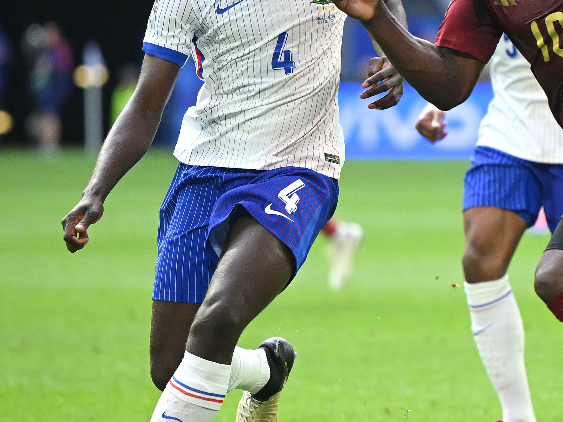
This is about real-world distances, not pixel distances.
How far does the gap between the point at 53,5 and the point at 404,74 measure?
5935 cm

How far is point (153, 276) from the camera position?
2236 cm

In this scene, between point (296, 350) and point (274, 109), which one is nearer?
point (274, 109)

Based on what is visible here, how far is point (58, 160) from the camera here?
181 ft

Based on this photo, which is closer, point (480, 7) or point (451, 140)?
point (480, 7)

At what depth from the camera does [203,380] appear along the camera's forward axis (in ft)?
30.9

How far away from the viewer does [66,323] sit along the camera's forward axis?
20030 mm

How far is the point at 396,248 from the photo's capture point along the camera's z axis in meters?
27.9

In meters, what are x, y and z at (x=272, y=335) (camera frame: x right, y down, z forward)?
(-0.06, 0.80, 18.85)

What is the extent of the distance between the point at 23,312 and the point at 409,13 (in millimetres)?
39641

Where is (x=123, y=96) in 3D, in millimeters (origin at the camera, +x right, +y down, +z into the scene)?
(-3162, -2289, 58860)

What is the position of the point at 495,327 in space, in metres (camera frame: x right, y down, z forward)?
(0.92, 0.50, 12.64)

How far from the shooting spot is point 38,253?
2796 centimetres

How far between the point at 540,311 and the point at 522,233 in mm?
8695

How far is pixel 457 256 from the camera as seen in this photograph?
26.4 m

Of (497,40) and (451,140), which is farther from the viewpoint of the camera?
(451,140)

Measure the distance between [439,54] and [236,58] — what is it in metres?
1.27

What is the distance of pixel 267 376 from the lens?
33.9ft

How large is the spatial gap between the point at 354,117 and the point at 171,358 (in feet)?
134

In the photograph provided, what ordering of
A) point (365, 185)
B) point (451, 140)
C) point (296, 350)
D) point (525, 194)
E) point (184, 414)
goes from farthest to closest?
point (451, 140)
point (365, 185)
point (296, 350)
point (525, 194)
point (184, 414)

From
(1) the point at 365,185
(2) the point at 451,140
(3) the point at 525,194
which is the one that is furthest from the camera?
(2) the point at 451,140

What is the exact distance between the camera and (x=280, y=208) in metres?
10.0

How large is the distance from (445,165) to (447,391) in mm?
34838
